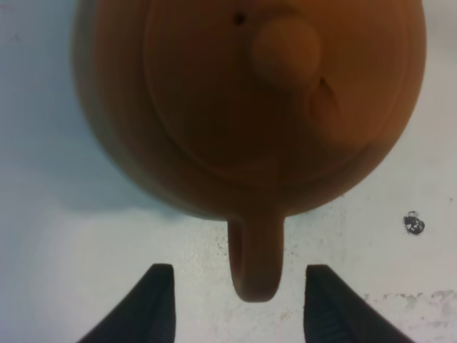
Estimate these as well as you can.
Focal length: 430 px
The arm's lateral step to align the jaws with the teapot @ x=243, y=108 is 0.1 centimeters to the left.
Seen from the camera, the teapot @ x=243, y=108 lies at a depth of 8.8 centimeters.
